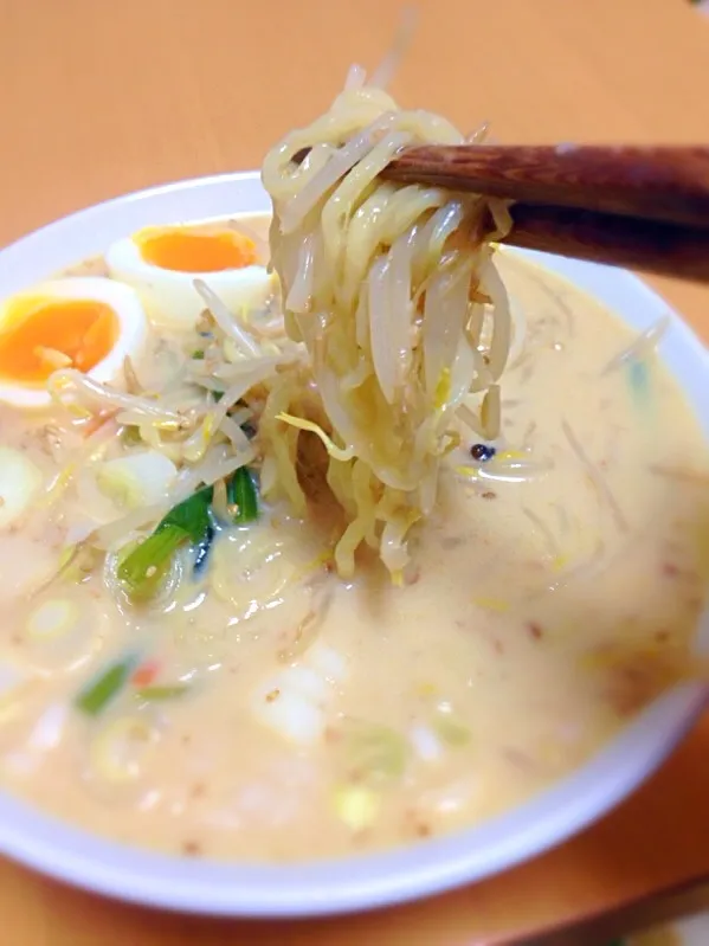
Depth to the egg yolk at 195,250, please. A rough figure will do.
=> 0.40 meters.
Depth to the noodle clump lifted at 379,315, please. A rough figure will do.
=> 0.28 meters.
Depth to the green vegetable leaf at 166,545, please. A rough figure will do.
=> 0.31 meters.
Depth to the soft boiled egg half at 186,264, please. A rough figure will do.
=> 0.40 meters.
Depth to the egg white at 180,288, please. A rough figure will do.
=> 0.38 meters.
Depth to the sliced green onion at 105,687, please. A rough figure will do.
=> 0.30 meters.
